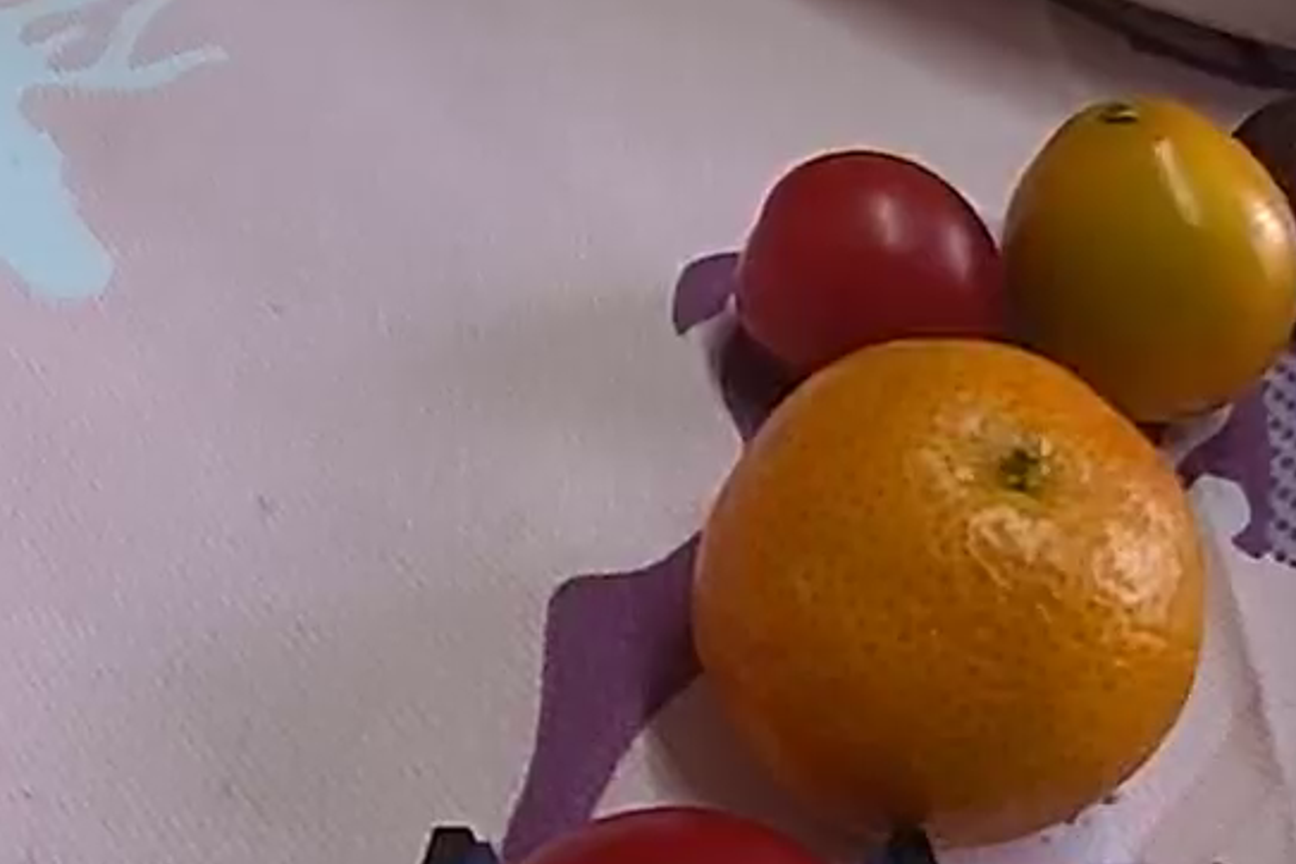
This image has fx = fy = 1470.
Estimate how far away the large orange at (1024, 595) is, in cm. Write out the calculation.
Real size ≈ 4.4 cm
Edge pixels: (698, 566), (1202, 612)
Apparent size = √((1202 - 698)² + (612 - 566)²) = 506 px
Distance = focal length × real size / apparent size = 1470 × 4.4 / 506 = 12.8 cm
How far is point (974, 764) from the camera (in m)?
0.119
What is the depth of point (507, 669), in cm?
14.3
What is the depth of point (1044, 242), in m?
0.160
